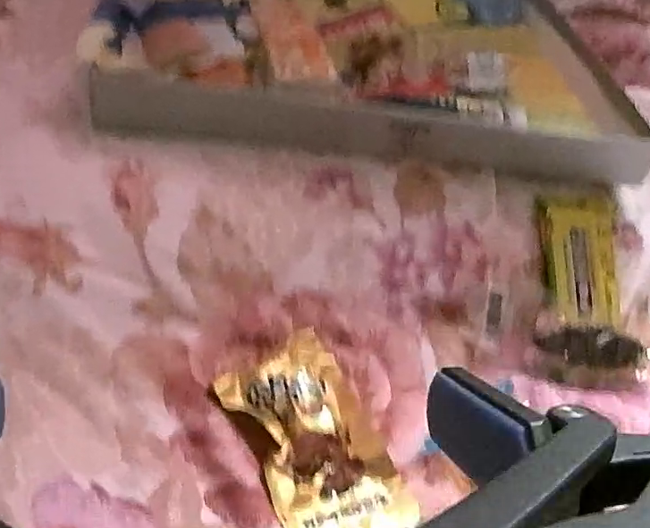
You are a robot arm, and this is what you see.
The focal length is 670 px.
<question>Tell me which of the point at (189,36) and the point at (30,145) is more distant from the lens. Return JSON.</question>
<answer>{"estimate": "point at (189,36)"}</answer>
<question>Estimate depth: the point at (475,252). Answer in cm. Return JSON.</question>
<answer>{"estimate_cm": 36.8}</answer>
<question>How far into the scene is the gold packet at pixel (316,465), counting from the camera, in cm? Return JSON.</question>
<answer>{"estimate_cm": 27.3}</answer>
